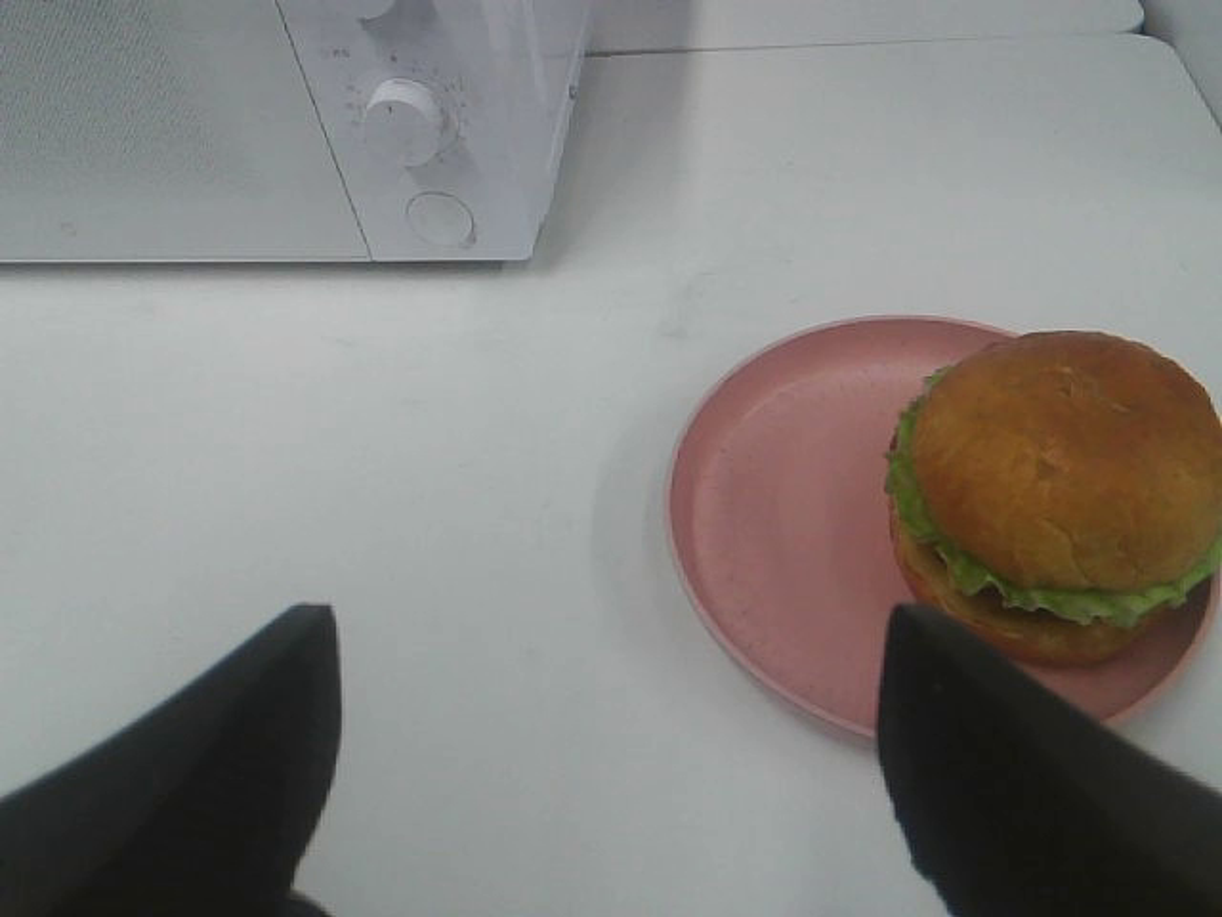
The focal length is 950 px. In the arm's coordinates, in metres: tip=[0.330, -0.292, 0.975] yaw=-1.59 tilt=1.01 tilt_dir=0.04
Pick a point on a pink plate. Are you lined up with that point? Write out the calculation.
Pink plate: pixel (783, 516)
Going straight down, the gripper lands: below the picture
Gap right in the picture ≈ 0.059 m
Gap up in the picture ≈ 0.171 m
Picture right, in the arm's axes = (cos(yaw), sin(yaw)) = (cos(-1.59), sin(-1.59)) = (-0.019, -1.000)
Picture up, in the arm's axes = (-sin(yaw), cos(yaw)) = (1.000, -0.019)
Move = gap right × picture right + gap up × picture up = 0.059 × (-0.019, -1.000) + 0.171 × (1.000, -0.019) = (0.170, -0.062) m
Target = tip + move = (0.330, -0.292) + (0.170, -0.062) = (0.500, -0.354) m
Length of the move = √(0.170² + (-0.062)²) = 0.181 m
Lined up (within 0.02 m)? 0.181 ≥ 0.02, so no
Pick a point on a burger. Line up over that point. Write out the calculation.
Burger: pixel (1060, 488)
Going straight down, the gripper lands: below the picture
Gap right in the picture ≈ 0.134 m
Gap up in the picture ≈ 0.120 m
Picture right, in the arm's axes = (cos(yaw), sin(yaw)) = (cos(-1.59), sin(-1.59)) = (-0.019, -1.000)
Picture up, in the arm's axes = (-sin(yaw), cos(yaw)) = (1.000, -0.019)
Move = gap right × picture right + gap up × picture up = 0.134 × (-0.019, -1.000) + 0.120 × (1.000, -0.019) = (0.117, -0.136) m
Target = tip + move = (0.330, -0.292) + (0.117, -0.136) = (0.447, -0.428) m
Length of the move = √(0.117² + (-0.136)²) = 0.179 m
Lined up to begin with (within 0.02 m)? 0.179 ≥ 0.02, so no
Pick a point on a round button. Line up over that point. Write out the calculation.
Round button: pixel (442, 216)
Going straight down, the gripper lands: below the picture
Gap right in the picture ≈ -0.104 m
Gap up in the picture ≈ 0.348 m
Picture right, in the arm's axes = (cos(yaw), sin(yaw)) = (cos(-1.59), sin(-1.59)) = (-0.019, -1.000)
Picture up, in the arm's axes = (-sin(yaw), cos(yaw)) = (1.000, -0.019)
Move = gap right × picture right + gap up × picture up = -0.104 × (-0.019, -1.000) + 0.348 × (1.000, -0.019) = (0.350, 0.097) m
Target = tip + move = (0.330, -0.292) + (0.350, 0.097) = (0.680, -0.195) m
Length of the move = √(0.350² + 0.097²) = 0.363 m
Lined up to begin with (within 0.02 m)? 0.363 ≥ 0.02, so no
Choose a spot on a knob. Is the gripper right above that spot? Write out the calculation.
Knob: pixel (405, 119)
Going straight down, the gripper lands: below the picture
Gap right in the picture ≈ -0.104 m
Gap up in the picture ≈ 0.335 m
Picture right, in the arm's axes = (cos(yaw), sin(yaw)) = (cos(-1.59), sin(-1.59)) = (-0.019, -1.000)
Picture up, in the arm's axes = (-sin(yaw), cos(yaw)) = (1.000, -0.019)
Move = gap right × picture right + gap up × picture up = -0.104 × (-0.019, -1.000) + 0.335 × (1.000, -0.019) = (0.337, 0.098) m
Target = tip + move = (0.330, -0.292) + (0.337, 0.098) = (0.667, -0.194) m
Length of the move = √(0.337² + 0.098²) = 0.351 m
Lined up (within 0.02 m)? 0.351 ≥ 0.02, so no
